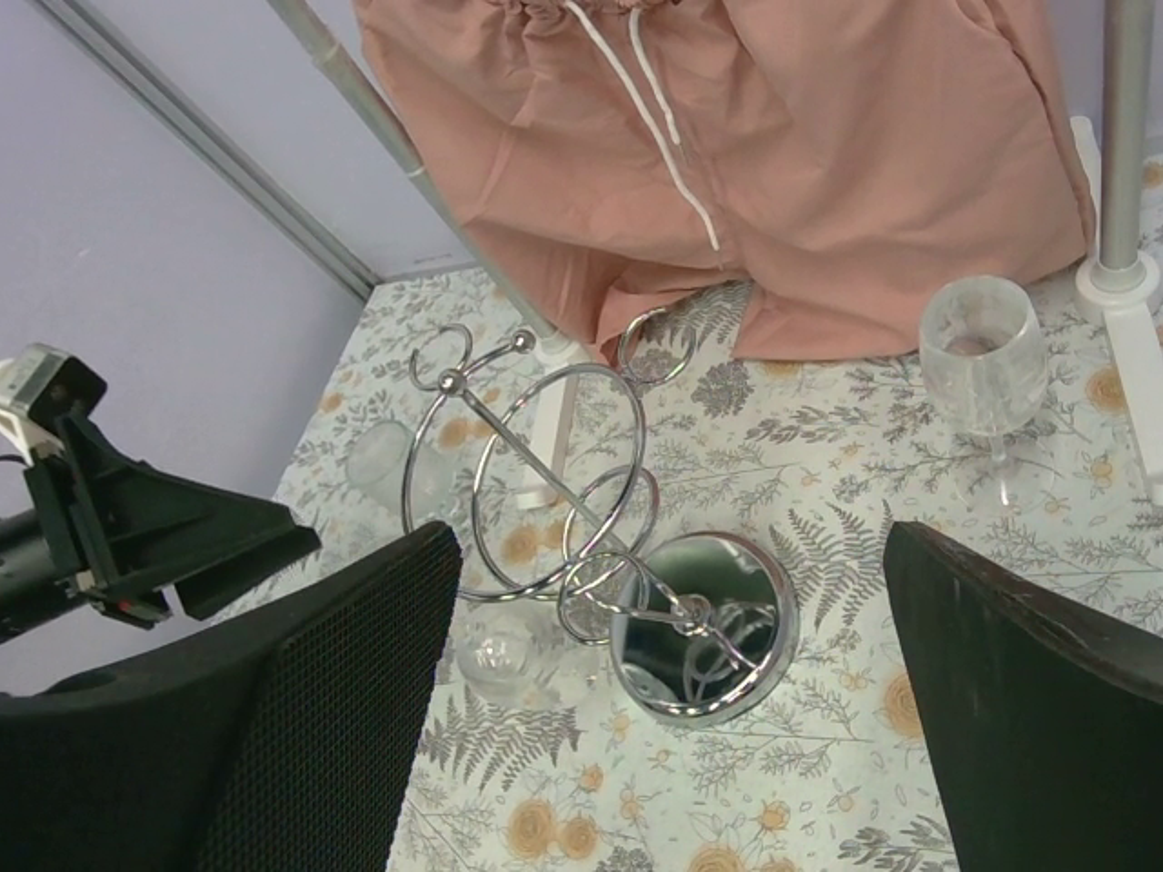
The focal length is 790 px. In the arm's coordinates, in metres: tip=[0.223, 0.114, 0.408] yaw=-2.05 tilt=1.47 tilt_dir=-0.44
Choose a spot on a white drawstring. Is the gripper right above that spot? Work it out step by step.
White drawstring: pixel (638, 95)
Going straight down, the gripper lands at: (959, 828)
Offset right in the image ≈ -0.082 m
Offset up in the image ≈ 0.389 m
Image right, in the arm's axes = (cos(yaw), sin(yaw)) = (cos(-2.05), sin(-2.05)) = (-0.461, -0.887)
Image up, in the arm's axes = (-sin(yaw), cos(yaw)) = (0.887, -0.461)
Move = offset right × image right + offset up × image up = -0.082 × (-0.461, -0.887) + 0.389 × (0.887, -0.461) = (0.383, -0.107) m
Goal = tip + move = (0.223, 0.114) + (0.383, -0.107) = (0.606, 0.007) m
Length of the move = √(0.383² + (-0.107)²) = 0.398 m
Lined up (within 0.02 m)? 0.398 ≥ 0.02, so no
